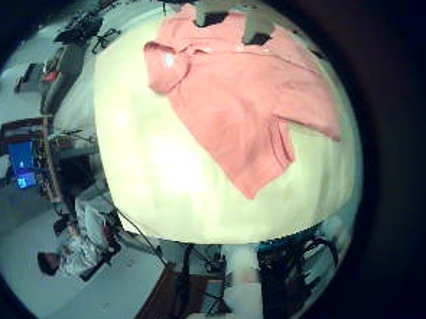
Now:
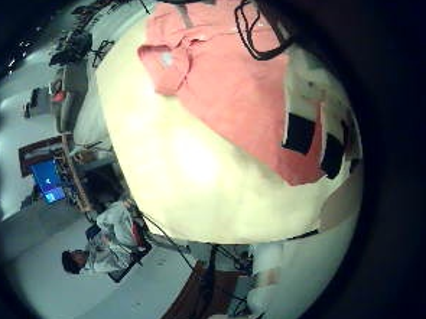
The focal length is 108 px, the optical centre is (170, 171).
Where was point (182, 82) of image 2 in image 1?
[176, 85]
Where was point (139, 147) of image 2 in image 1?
[121, 141]
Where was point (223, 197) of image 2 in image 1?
[197, 199]
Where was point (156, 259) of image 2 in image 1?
[125, 260]
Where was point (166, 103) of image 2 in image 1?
[156, 101]
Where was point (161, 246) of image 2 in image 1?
[130, 246]
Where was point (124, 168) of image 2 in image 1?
[104, 161]
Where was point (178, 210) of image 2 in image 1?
[152, 208]
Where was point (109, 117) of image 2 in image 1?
[96, 106]
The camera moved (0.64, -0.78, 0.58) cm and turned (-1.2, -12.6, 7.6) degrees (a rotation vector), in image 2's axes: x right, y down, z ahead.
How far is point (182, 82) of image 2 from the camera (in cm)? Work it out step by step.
Same point in image 1: (176, 85)
Lens distortion: too large to triangulate
Depth by eye ≈ 17.0 cm
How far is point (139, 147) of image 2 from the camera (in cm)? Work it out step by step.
Same point in image 1: (121, 141)
Lens distortion: small
Corrected for the turn = (121, 141) rotated by (1.2, 12.6, -7.6) degrees = (144, 146)
Parallax in x = 144 − 139 = 5 px, too small to triangulate
Depth by eye ≈ 29.4 cm
